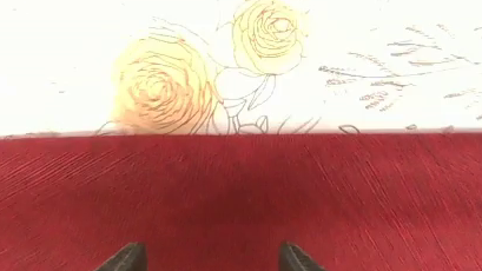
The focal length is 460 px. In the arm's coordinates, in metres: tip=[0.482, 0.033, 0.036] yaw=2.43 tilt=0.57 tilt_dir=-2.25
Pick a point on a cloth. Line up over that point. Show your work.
Cloth: at (215, 202)
Spot straight below the gripper: (212, 231)
Gap right in the picture ≈ 0.001 m
Gap up in the picture ≈ 0.011 m
Picture right, in the arm's axes = (cos(yaw), sin(yaw)) = (cos(2.43), sin(2.43)) = (-0.757, 0.653)
Picture up, in the arm's axes = (-sin(yaw), cos(yaw)) = (-0.653, -0.757)
Move = gap right × picture right + gap up × picture up = 0.001 × (-0.757, 0.653) + 0.011 × (-0.653, -0.757) = (-0.008, -0.008) m
Target = tip + move = (0.482, 0.033) + (-0.008, -0.008) = (0.474, 0.025) m
Length of the move = √((-0.008)² + (-0.008)²) = 0.011 m
Lined up to begin with (within 0.02 m)? 0.011 < 0.02, so yes
